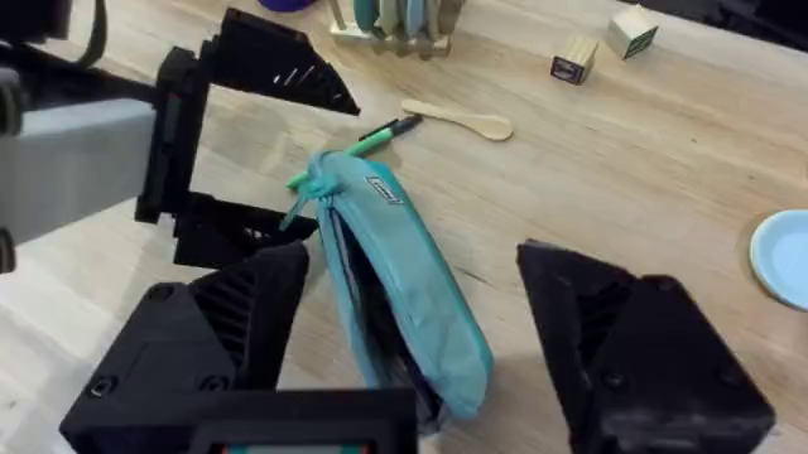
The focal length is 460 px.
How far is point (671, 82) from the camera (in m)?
0.424
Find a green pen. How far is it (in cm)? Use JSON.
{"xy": [371, 140], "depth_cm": 44.1}
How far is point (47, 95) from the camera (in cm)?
24.9
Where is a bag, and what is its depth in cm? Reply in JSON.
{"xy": [417, 341], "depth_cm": 30.1}
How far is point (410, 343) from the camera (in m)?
0.302
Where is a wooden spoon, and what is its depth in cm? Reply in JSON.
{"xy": [493, 126], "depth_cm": 43.2}
